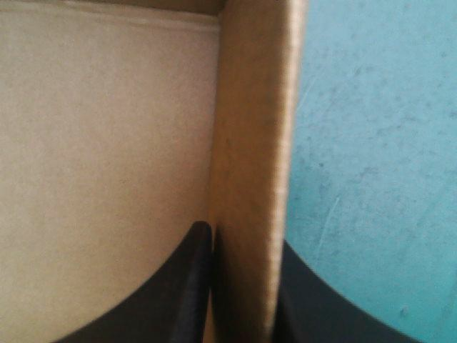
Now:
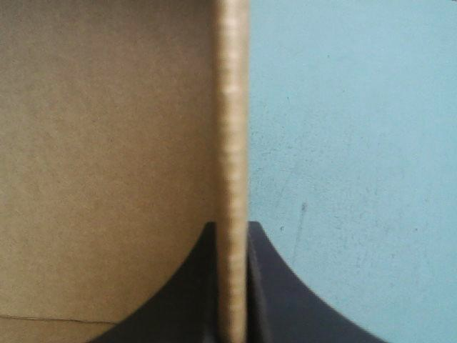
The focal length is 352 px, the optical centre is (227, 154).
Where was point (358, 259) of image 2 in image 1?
out of view
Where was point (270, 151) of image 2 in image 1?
[405, 127]
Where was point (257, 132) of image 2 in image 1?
[376, 70]
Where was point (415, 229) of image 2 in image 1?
out of view
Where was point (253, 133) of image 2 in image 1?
[366, 72]
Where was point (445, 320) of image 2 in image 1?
out of view
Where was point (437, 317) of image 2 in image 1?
out of view
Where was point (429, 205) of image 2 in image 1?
out of view
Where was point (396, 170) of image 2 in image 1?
out of view
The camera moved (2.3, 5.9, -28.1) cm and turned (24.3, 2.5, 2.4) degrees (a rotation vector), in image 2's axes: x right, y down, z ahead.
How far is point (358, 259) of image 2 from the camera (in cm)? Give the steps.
In image 1: out of view, so can't triangulate
Depth by eye ≈ 40.6 cm
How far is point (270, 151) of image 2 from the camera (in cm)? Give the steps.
In image 1: (405, 127)
Lens distortion: small
Without the rotation = (405, 127) rotated by (-24.3, -2.5, -2.4) degrees = (397, 273)
Parallax in x = 397 − 270 = 127 px
Pixels from centre = 397 − 227 = 170 px
Depth = (focal length × move right − pixels from centre × move ahead) ÷ parallax = (352 × 2.3 − 170 × (-28.1)) ÷ 127 = (809.6 − (-4777)) ÷ 127 = 5586.6 ÷ 127 = 44.0 cm
